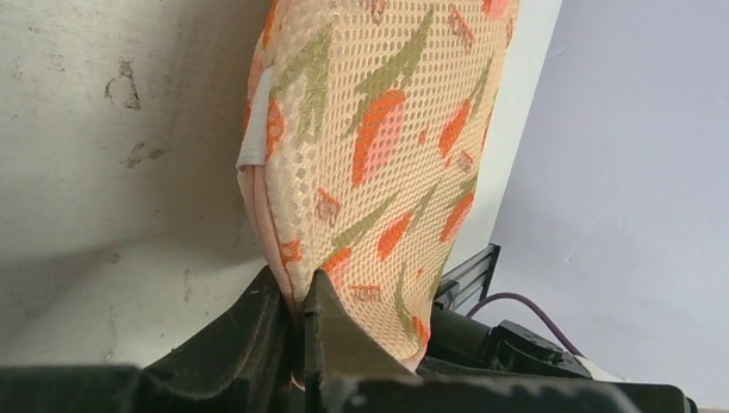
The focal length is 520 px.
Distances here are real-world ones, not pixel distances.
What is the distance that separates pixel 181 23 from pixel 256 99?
5.6cm

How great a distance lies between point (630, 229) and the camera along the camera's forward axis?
698mm

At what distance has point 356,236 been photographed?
15.8 cm

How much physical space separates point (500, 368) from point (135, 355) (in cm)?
35.7

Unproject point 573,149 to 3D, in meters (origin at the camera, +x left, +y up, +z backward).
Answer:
(-0.276, 0.076, -0.718)

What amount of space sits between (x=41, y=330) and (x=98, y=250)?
1.06 inches

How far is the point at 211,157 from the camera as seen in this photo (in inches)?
7.02

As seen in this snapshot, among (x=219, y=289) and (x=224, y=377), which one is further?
(x=219, y=289)

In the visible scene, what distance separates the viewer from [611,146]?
0.70 meters

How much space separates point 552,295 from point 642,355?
0.13 metres

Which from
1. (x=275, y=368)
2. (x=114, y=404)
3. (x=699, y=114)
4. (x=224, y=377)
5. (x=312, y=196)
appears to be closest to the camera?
(x=114, y=404)

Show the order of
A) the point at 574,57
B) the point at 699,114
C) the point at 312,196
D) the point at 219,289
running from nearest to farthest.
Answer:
the point at 312,196 → the point at 219,289 → the point at 699,114 → the point at 574,57

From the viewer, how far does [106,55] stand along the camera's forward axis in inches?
5.12

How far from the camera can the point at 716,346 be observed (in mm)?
668

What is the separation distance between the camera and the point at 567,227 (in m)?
0.73

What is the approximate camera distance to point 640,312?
0.70 meters

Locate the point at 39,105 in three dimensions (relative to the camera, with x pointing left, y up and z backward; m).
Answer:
(0.079, 0.025, -0.118)

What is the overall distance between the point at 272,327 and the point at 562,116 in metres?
0.70

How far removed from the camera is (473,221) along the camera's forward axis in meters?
0.60

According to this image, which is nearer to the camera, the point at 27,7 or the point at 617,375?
the point at 27,7

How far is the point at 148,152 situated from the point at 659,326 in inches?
28.32

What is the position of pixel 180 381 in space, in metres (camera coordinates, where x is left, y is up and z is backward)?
(0.025, -0.024, -0.067)
